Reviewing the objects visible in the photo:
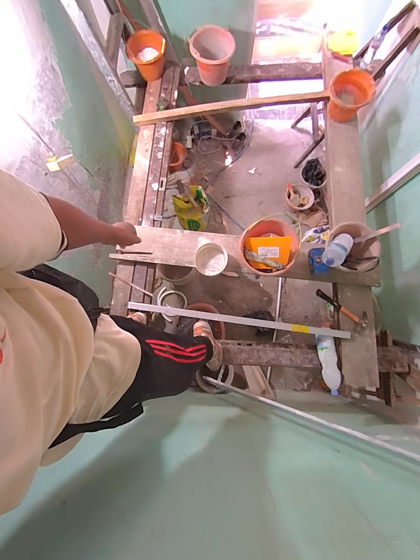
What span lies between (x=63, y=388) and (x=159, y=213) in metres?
1.220

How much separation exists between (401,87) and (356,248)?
4.136ft

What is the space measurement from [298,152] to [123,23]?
1738 mm

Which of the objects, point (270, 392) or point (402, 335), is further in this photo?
point (270, 392)

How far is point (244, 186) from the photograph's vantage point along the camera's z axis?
2.263 m

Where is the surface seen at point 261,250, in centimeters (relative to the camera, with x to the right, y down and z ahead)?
(25.0, -14.3, 111.8)

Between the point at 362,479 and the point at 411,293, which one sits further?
the point at 411,293

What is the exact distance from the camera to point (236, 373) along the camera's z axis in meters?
1.822

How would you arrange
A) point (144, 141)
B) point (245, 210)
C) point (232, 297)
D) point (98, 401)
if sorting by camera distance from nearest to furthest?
1. point (98, 401)
2. point (144, 141)
3. point (232, 297)
4. point (245, 210)

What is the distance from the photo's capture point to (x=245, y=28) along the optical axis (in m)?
1.583

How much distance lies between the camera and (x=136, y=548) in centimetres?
49.1

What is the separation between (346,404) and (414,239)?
1.167 m

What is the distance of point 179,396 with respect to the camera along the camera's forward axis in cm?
146.9

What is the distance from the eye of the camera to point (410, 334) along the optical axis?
4.270ft

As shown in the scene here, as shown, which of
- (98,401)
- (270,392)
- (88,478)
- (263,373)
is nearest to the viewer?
(98,401)

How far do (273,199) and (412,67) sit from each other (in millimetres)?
1161

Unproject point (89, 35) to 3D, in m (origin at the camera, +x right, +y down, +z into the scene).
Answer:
(-0.620, -1.261, 1.192)

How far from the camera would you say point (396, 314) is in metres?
1.420

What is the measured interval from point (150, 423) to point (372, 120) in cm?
255.4

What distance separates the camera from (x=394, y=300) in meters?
1.444

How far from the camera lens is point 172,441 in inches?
36.28

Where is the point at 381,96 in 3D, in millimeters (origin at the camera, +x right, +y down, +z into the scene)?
(1232, -1316, 1656)

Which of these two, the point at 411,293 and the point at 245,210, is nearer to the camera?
the point at 411,293
